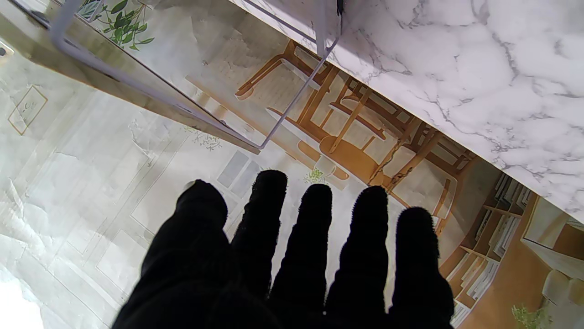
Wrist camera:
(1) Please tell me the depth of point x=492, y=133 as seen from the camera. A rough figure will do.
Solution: 29 cm.
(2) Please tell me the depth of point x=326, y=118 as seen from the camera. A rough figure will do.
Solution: 61 cm.
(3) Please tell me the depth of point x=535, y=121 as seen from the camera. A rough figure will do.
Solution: 23 cm.
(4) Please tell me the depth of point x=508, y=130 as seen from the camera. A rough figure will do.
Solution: 26 cm.
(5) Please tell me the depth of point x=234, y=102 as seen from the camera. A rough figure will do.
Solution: 63 cm.
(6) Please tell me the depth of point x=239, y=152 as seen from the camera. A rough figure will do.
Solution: 63 cm.
